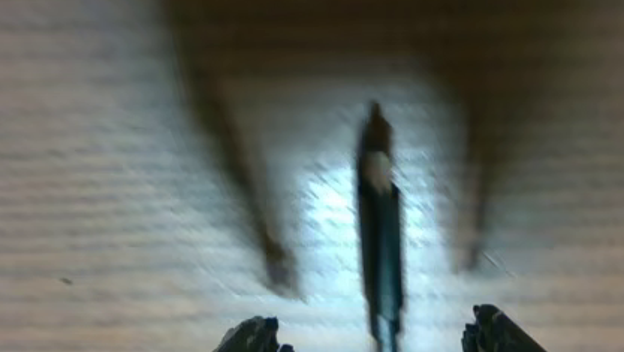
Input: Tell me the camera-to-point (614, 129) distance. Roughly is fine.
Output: 8 cm
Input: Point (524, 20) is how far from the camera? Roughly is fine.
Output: 7 cm
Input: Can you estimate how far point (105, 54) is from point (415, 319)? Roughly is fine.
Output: 8 cm
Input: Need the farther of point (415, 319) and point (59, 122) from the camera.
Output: Point (415, 319)
